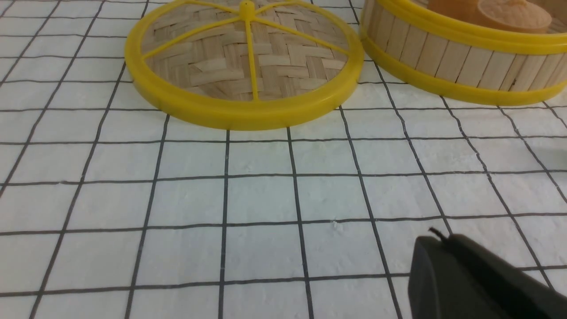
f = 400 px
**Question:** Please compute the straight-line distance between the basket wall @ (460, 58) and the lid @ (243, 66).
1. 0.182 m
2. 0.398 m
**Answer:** 1

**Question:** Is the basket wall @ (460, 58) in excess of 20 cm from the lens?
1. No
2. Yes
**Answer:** 2

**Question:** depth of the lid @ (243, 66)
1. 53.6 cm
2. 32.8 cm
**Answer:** 2

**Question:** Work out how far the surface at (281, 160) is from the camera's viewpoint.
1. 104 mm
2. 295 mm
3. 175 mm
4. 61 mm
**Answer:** 2

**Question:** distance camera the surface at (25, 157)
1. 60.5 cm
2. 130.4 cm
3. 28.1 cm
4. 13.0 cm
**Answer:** 3

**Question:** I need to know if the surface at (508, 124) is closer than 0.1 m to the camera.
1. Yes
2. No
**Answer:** 2

